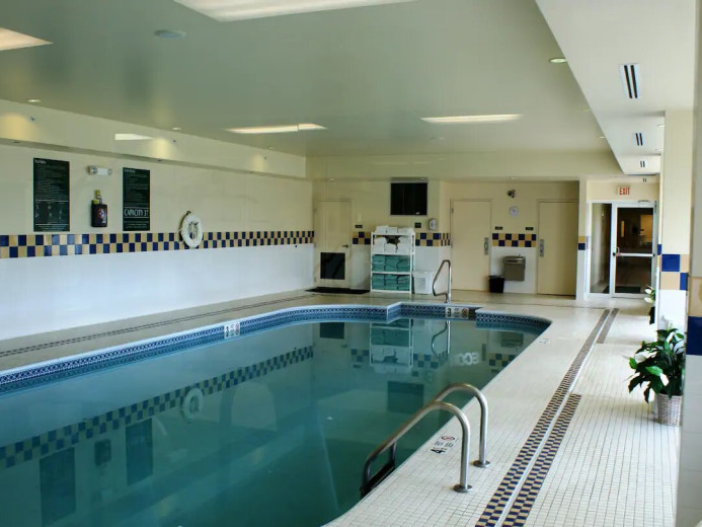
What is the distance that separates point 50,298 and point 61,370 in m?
1.70

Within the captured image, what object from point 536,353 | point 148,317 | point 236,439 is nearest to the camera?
point 236,439

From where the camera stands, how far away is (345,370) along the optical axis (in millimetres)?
7433

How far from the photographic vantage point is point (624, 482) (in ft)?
12.0

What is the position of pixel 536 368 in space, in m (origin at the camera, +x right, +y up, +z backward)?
(1.73, -0.98, -6.49)

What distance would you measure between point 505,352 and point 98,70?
5.40m

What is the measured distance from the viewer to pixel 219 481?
4260mm

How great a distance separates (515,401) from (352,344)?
3892 millimetres

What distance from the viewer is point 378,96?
686 centimetres

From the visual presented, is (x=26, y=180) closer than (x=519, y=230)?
Yes

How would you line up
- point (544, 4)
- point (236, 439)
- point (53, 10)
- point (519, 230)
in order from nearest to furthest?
point (544, 4) < point (53, 10) < point (236, 439) < point (519, 230)

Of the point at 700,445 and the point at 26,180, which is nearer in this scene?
the point at 700,445

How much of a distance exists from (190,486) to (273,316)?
611cm

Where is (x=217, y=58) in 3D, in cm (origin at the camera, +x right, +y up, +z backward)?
(-104, 159, -537)

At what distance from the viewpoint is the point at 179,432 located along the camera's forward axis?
523cm

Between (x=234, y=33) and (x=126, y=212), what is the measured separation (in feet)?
17.1

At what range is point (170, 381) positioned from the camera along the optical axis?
673 centimetres

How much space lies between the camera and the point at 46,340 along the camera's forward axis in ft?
25.0

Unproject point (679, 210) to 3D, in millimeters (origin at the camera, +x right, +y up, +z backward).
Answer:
(2606, 422, -5549)

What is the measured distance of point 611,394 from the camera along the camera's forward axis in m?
5.52

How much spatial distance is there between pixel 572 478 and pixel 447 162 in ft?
29.7

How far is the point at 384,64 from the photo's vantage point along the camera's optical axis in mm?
5496

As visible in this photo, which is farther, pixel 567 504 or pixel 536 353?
pixel 536 353
